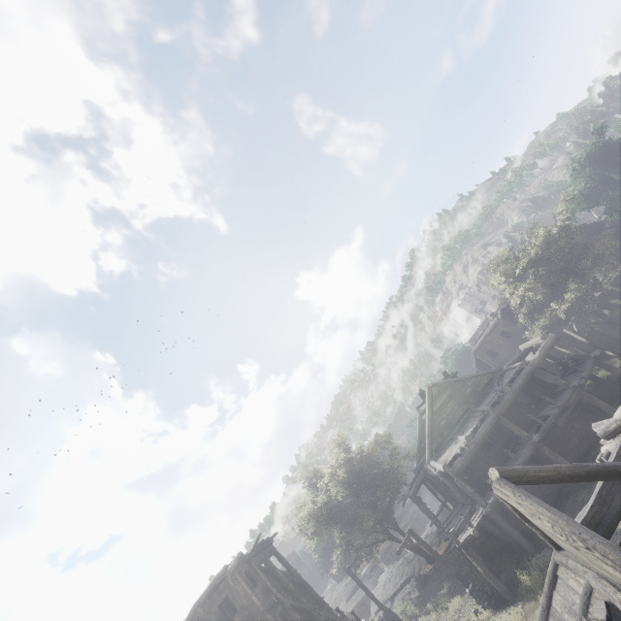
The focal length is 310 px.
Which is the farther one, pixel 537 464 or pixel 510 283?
pixel 510 283

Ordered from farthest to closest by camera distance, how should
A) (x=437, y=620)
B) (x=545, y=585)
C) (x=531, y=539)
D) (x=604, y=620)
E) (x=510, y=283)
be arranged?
(x=510, y=283) > (x=437, y=620) > (x=531, y=539) > (x=545, y=585) > (x=604, y=620)

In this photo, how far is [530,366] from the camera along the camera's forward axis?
20.0 m

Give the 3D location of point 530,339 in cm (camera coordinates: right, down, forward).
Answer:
(1858, 242, 2625)

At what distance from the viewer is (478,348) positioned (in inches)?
1226

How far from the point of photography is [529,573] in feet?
49.8

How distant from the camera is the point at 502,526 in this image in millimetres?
16141

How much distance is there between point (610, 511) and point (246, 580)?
17.8 metres

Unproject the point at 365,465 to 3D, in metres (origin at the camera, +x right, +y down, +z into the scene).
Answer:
(5.03, 14.19, 28.47)

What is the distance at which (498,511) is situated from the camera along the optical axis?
1817cm

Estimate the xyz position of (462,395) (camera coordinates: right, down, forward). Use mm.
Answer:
(10828, 6054, 22141)

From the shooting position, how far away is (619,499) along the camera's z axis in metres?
10.1

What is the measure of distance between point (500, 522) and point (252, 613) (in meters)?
13.9

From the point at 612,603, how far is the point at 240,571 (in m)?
17.5

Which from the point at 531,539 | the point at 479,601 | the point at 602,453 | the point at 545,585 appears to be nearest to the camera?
the point at 545,585

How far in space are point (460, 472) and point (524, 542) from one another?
3.91m

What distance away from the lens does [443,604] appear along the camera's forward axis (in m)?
19.1

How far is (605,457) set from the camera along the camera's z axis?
473 inches

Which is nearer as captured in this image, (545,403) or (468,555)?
(468,555)

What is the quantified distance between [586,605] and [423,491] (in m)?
61.1

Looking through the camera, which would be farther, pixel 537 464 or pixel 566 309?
pixel 566 309

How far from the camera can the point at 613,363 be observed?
80.0ft

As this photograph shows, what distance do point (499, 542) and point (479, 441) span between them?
711 cm
